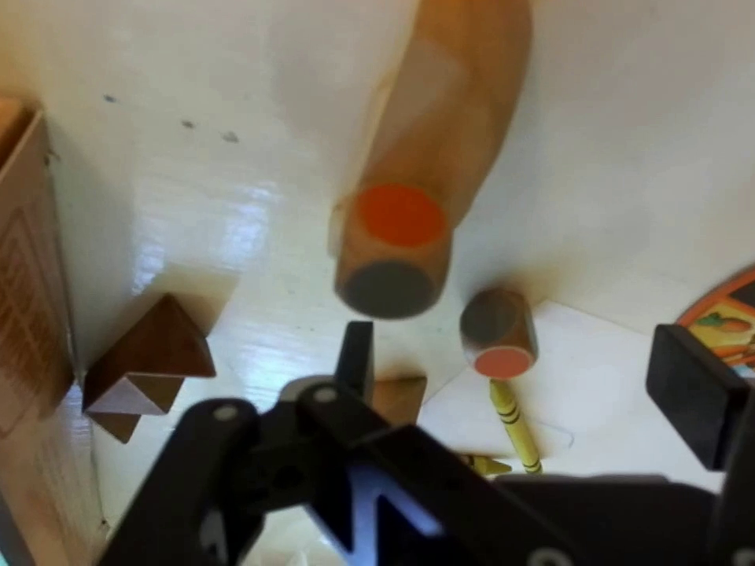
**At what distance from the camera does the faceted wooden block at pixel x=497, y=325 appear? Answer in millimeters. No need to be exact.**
about 162 mm

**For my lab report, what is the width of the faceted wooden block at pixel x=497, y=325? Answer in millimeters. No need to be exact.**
about 21 mm

